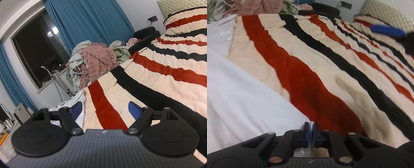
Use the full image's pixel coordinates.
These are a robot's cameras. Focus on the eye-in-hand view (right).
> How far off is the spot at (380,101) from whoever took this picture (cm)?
approx. 26.7 centimeters
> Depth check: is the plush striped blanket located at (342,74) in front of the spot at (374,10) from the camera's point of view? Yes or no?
yes
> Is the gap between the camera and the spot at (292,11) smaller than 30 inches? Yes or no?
no
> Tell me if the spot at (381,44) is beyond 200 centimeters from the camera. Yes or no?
no
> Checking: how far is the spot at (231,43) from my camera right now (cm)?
approx. 29.0 centimeters
